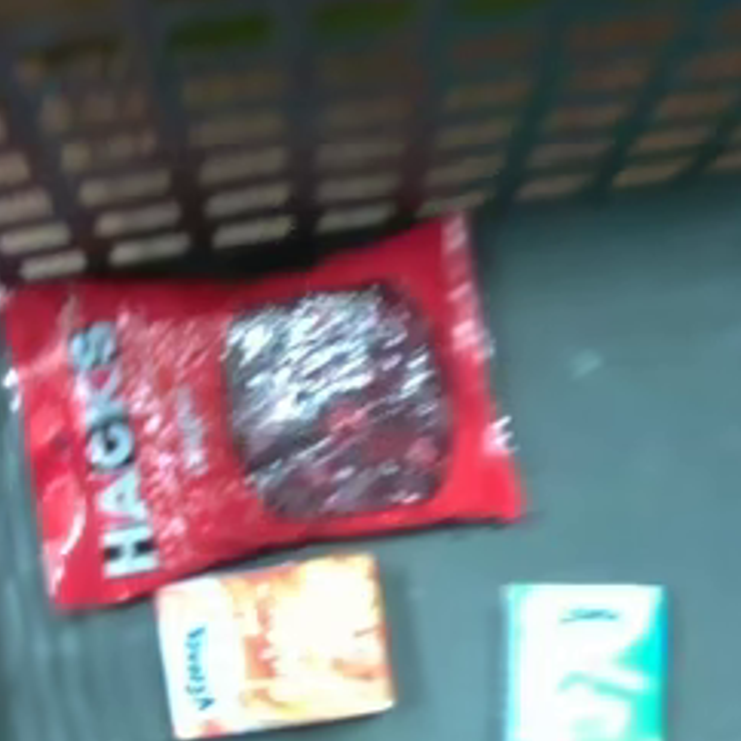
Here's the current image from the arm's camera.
[request] Hey, how wide's the orange sachet, in centimeters?
[reply] 5.4
[request] Longest visible extent of the orange sachet, in centimeters?
[reply] 7.6
[request] Give me the range from the camera to the red packet. Use centimeters.
[reply] 33.5
